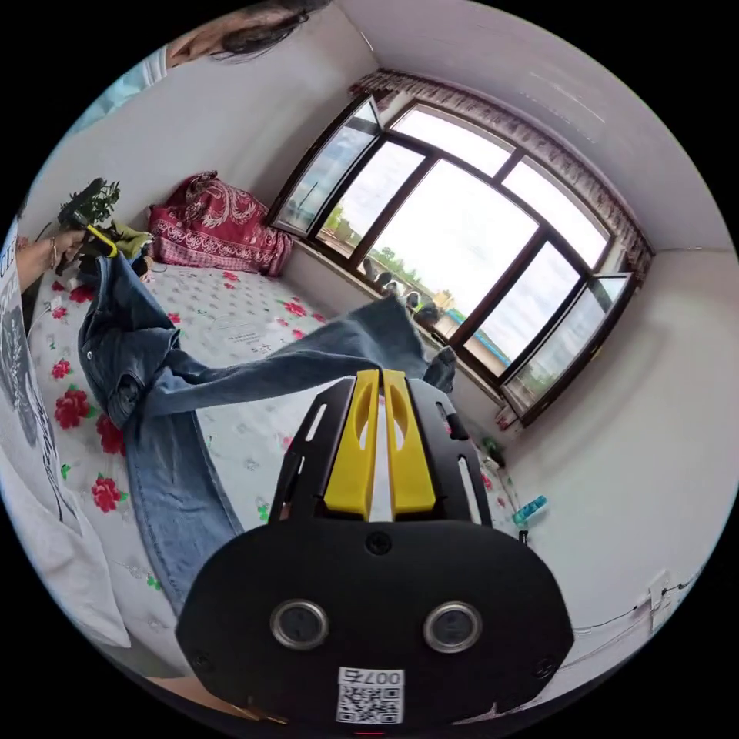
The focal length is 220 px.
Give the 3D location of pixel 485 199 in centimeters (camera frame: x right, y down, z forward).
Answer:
(96.9, -152.3, 131.8)

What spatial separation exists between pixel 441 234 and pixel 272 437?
6.197 ft

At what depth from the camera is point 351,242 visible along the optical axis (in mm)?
1787

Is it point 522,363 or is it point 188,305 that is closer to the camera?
point 188,305

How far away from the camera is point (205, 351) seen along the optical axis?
661 millimetres

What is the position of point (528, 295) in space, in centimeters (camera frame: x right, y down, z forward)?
(133.0, -69.9, 147.9)

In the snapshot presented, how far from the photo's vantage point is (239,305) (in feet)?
3.374

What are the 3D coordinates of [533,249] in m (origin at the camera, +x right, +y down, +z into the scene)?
(1.375, -1.095, 1.344)

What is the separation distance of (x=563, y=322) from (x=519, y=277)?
54.1cm

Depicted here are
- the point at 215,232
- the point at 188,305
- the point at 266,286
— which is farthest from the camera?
the point at 266,286

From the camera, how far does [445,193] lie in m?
1.389

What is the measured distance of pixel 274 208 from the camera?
1212 millimetres

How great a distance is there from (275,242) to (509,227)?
195.3cm

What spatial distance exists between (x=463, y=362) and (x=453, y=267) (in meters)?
0.808

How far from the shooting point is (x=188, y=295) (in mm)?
800

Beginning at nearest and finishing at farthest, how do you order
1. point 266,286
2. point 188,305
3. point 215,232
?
point 188,305
point 215,232
point 266,286

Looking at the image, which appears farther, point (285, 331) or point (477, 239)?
point (477, 239)

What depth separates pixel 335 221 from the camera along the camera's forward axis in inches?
68.71

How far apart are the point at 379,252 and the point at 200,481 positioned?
1974 mm

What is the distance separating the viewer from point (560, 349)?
129.6 centimetres

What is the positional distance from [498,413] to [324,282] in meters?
1.800

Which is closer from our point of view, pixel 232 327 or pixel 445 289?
pixel 232 327

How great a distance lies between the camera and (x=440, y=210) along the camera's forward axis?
145.9 centimetres
